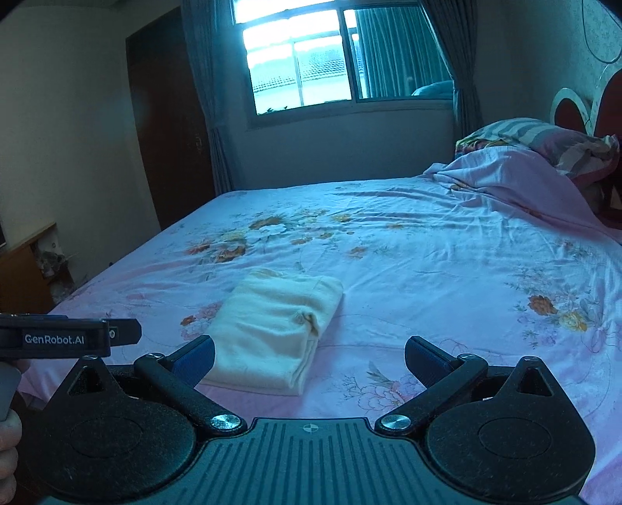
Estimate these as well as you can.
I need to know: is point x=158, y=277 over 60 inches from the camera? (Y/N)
N
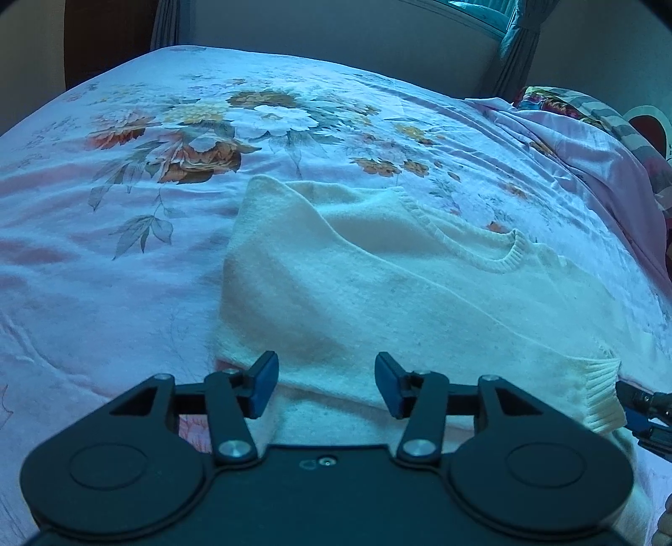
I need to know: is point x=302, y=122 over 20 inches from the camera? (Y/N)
N
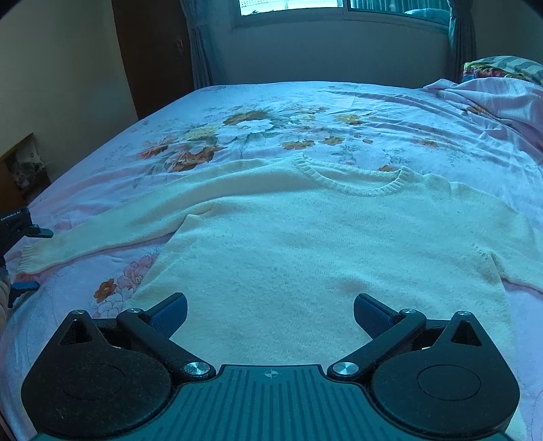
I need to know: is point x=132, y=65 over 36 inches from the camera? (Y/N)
Y
